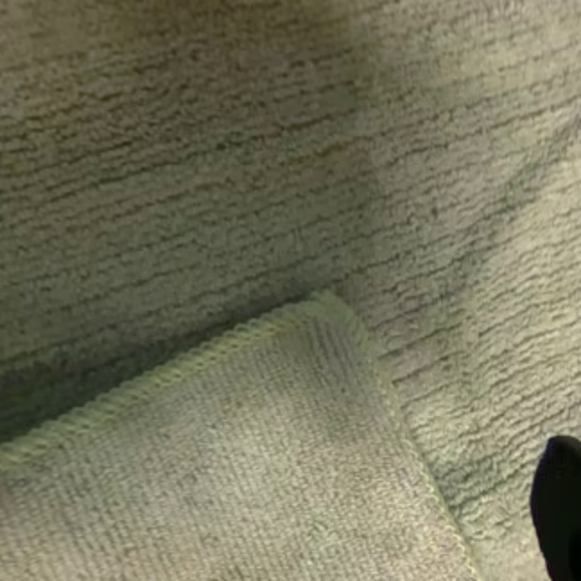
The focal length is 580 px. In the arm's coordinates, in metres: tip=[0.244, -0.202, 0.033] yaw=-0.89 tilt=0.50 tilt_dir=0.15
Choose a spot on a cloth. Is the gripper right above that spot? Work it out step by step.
Cloth: at (56, 144)
Spot straight below the gripper: (204, 400)
Error right in the picture ≈ -0.033 m
Error up in the picture ≈ 0.058 m
Picture right, in the arm's axes = (cos(yaw), sin(yaw)) = (cos(-0.89), sin(-0.89)) = (0.629, -0.777)
Picture up, in the arm's axes = (-sin(yaw), cos(yaw)) = (0.777, 0.629)
Move = error right × picture right + error up × picture up = -0.033 × (0.629, -0.777) + 0.058 × (0.777, 0.629) = (0.024, 0.062) m
New position = tip + move = (0.244, -0.202) + (0.024, 0.062) = (0.268, -0.140) m
Distance to move = √(0.024² + 0.062²) = 0.066 m
Lined up (within 0.02 m)? 0.066 ≥ 0.02, so no
